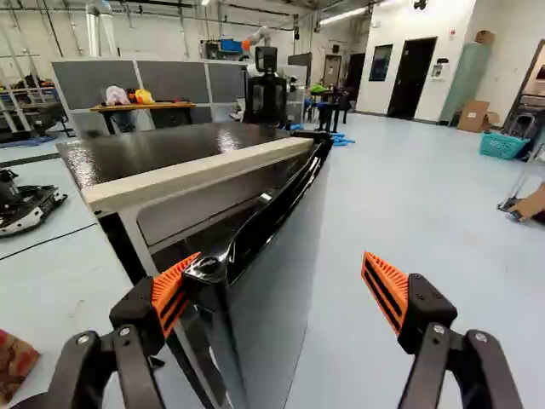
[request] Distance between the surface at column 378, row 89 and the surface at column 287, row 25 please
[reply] 11.5 feet.
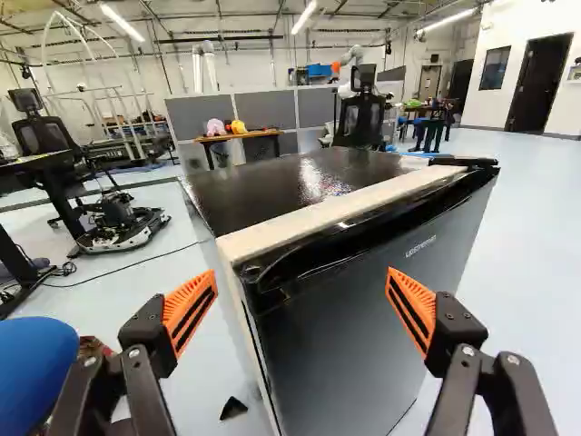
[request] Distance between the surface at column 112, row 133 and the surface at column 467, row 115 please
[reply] 30.6 feet.
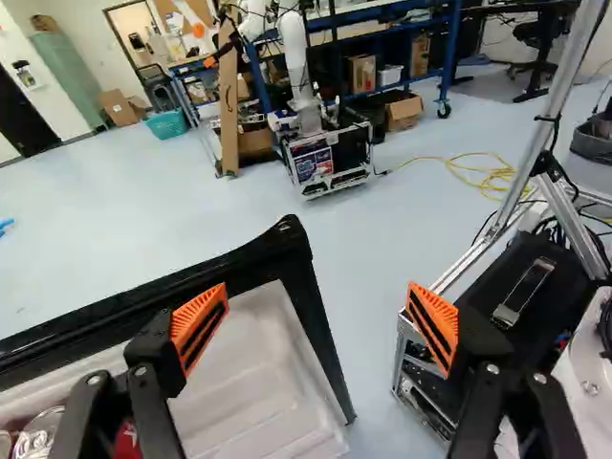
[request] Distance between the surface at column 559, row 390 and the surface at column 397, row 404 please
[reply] 2.7 feet.
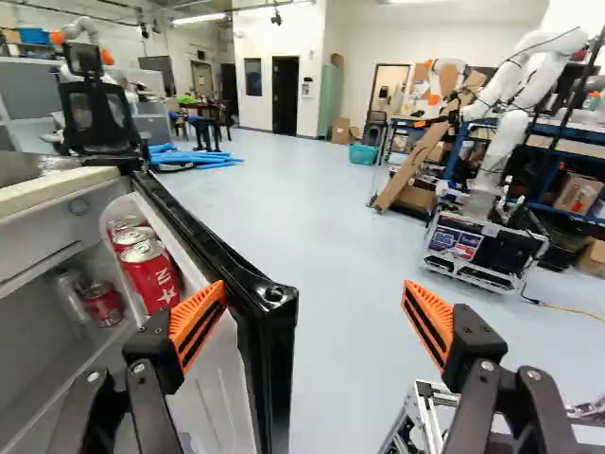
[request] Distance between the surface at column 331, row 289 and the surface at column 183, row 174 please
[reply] 9.0 feet.
